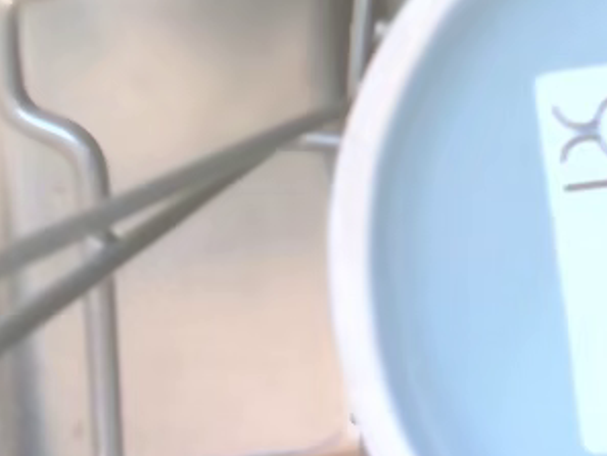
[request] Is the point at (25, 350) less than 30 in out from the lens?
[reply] yes
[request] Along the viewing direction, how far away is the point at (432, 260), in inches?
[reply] 4.6 in
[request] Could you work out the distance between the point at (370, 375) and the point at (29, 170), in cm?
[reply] 22.5 cm
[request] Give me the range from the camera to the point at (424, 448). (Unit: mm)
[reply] 114 mm
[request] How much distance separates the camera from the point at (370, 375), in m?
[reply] 0.115 m
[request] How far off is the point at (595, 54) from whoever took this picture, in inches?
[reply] 4.4 in
